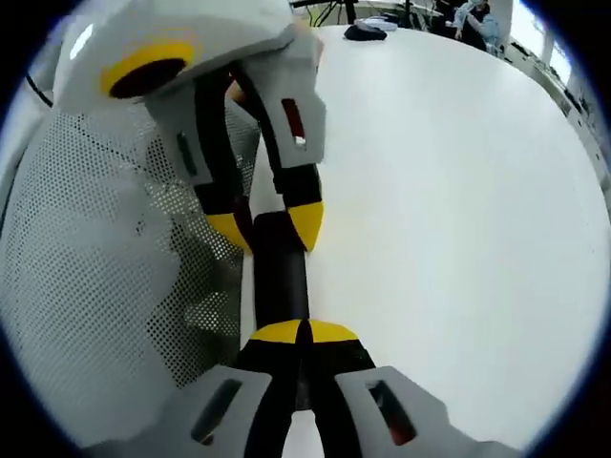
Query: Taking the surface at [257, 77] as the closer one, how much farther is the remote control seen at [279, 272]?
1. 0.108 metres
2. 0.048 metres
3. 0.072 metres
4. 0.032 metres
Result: 3. 0.072 metres
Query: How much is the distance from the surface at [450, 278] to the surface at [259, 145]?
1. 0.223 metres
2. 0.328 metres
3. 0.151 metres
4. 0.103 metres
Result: 1. 0.223 metres
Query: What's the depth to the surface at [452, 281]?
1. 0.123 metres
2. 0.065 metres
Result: 1. 0.123 metres
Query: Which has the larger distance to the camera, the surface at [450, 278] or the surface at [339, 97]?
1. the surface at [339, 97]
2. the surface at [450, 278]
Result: 1. the surface at [339, 97]
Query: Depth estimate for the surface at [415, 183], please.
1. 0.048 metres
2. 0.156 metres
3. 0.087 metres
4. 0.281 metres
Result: 2. 0.156 metres
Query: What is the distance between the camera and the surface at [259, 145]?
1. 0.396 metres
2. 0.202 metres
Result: 2. 0.202 metres
